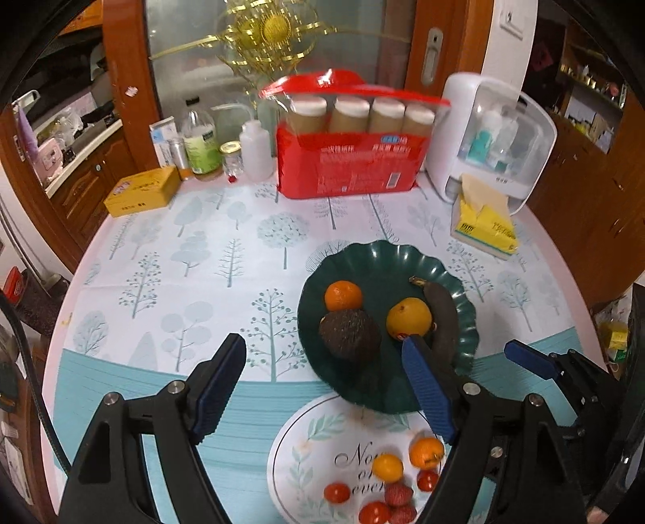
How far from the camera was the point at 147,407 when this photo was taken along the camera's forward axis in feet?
0.204

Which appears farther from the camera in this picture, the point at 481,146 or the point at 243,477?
the point at 481,146

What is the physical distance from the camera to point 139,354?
264 mm

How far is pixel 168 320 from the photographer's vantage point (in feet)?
0.983

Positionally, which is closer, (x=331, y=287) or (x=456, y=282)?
(x=331, y=287)

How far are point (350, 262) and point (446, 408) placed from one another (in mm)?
290

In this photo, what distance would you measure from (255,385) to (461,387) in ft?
0.802

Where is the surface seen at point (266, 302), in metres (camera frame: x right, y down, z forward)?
(-0.074, 0.039, 0.328)

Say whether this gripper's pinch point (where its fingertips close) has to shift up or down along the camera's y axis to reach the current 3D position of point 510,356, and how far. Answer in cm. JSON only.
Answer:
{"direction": "down", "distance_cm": 4.0}

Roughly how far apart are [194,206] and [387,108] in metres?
0.404

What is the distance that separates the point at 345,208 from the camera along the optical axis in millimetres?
449

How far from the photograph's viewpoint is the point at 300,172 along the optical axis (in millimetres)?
394

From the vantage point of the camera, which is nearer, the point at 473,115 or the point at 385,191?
the point at 473,115

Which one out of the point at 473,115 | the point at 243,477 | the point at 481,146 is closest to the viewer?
the point at 243,477

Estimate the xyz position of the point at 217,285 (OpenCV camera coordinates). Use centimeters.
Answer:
(-15.1, 1.8, 33.8)

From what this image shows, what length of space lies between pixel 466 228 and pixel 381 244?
17.8cm

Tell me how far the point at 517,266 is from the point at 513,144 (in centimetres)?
27.8

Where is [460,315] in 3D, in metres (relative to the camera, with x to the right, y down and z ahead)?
(0.194, 0.059, 0.304)

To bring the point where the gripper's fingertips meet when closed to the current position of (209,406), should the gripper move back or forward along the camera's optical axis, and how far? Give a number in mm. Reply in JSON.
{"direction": "back", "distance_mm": 60}

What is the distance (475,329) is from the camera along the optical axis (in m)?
0.283

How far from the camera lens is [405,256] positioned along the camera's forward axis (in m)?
0.358

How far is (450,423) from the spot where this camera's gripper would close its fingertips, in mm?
82

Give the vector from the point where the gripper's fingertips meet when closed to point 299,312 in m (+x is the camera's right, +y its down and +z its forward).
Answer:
(-0.025, 0.012, 0.160)

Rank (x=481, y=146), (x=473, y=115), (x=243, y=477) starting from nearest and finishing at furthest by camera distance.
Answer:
(x=243, y=477)
(x=473, y=115)
(x=481, y=146)

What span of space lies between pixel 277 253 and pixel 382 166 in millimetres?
245

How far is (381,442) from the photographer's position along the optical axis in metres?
0.225

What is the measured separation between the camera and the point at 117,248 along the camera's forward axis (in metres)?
0.373
